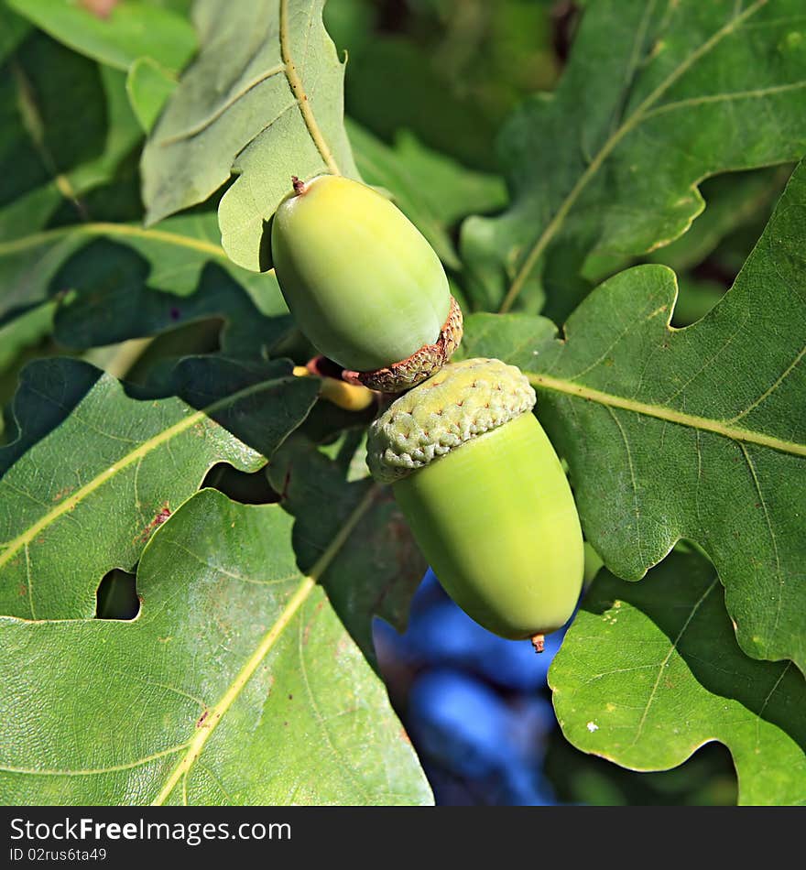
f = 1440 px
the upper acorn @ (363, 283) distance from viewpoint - 5 in
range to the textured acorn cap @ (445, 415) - 6 in
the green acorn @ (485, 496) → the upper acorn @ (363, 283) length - 1 in
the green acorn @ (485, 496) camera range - 6 in
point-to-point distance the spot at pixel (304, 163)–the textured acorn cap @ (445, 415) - 1 in
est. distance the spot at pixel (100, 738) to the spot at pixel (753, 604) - 3 in
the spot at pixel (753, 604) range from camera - 6 in
